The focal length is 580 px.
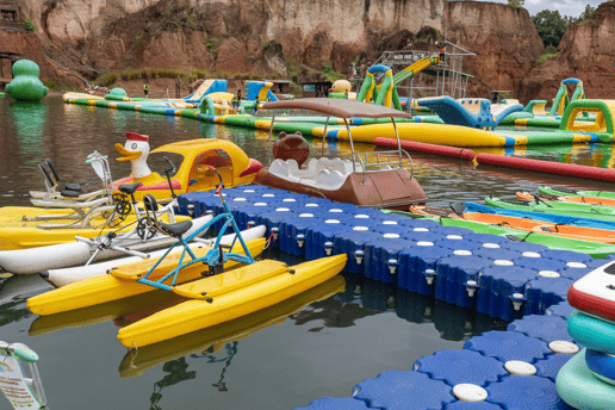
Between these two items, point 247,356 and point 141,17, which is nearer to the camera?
point 247,356

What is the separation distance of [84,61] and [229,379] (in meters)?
48.0

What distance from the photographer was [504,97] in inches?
2225

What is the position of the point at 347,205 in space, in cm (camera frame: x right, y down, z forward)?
(66, 1, 953)

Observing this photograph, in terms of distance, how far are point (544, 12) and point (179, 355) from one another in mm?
69510

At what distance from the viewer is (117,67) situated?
161ft

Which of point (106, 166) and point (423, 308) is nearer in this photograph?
point (423, 308)

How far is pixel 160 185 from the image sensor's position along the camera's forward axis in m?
10.4

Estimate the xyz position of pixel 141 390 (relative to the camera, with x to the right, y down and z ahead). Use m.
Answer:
(-1.40, 1.57, 5.16)

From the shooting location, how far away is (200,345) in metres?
5.92

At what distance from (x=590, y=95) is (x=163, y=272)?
2243 inches

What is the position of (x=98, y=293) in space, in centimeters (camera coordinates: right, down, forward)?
(-231, 98, 679)

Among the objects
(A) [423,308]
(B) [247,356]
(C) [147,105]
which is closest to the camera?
(B) [247,356]

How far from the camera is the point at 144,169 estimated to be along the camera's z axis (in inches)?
396

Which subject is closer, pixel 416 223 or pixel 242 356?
pixel 242 356

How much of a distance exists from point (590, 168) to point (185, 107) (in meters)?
23.3

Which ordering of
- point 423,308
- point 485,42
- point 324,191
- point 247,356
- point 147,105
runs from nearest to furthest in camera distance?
point 247,356, point 423,308, point 324,191, point 147,105, point 485,42

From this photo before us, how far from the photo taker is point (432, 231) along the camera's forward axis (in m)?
7.92

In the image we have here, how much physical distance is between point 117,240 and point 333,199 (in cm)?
364

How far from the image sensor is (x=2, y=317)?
6648 millimetres

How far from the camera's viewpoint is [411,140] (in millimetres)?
21382

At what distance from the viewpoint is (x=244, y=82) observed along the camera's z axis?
152ft

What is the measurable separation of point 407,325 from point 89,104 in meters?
33.0
